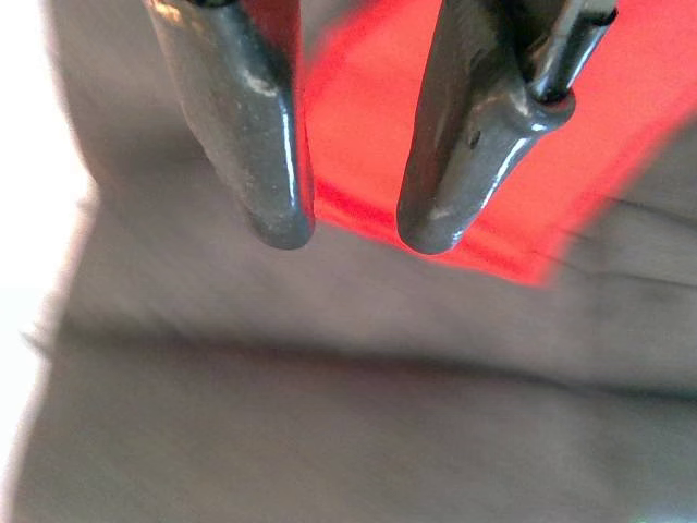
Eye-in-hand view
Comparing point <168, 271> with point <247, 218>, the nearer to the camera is point <247, 218>.
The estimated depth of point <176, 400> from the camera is 393 mm.
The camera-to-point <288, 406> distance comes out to 428 mm.
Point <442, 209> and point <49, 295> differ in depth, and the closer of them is point <442, 209>.
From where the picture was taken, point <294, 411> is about 428 mm away.
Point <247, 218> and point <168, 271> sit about 378 mm from each other.
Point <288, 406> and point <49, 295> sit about 252 mm from each other.
